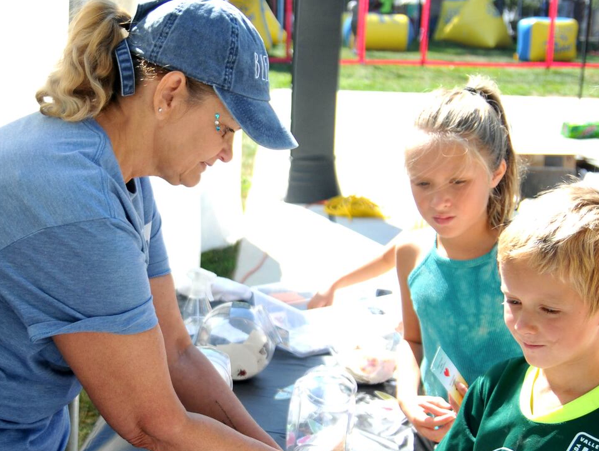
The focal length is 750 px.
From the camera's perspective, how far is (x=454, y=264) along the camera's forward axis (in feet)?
6.22

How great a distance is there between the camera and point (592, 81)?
13.9 m

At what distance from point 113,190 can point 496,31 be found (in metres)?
19.2

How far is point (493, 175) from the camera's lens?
76.6 inches

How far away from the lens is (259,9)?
48.9ft

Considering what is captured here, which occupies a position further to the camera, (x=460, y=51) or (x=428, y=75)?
(x=460, y=51)

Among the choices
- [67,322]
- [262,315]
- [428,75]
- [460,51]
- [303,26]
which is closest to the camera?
[67,322]

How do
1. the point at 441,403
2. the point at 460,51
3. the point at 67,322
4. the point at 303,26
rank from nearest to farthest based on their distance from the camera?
1. the point at 67,322
2. the point at 441,403
3. the point at 303,26
4. the point at 460,51

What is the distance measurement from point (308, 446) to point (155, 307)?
0.48m

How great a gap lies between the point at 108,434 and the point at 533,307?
1.13 m

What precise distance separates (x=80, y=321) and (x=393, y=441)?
0.93 meters

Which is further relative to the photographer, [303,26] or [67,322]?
[303,26]

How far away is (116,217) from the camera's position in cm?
128

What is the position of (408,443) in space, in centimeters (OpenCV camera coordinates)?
(27, 54, 183)

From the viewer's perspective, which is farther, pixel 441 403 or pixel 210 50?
pixel 441 403

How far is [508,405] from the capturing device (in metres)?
1.37

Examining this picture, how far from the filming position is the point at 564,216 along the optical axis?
1299mm

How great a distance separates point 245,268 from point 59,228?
3.62 meters

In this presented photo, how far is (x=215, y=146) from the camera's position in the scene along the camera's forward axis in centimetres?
146

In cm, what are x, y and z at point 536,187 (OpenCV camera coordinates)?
(180, -29, 572)

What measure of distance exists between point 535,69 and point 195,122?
51.7ft

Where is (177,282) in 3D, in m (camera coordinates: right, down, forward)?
(-0.49, 0.23, 2.99)

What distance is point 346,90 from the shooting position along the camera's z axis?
41.7 feet
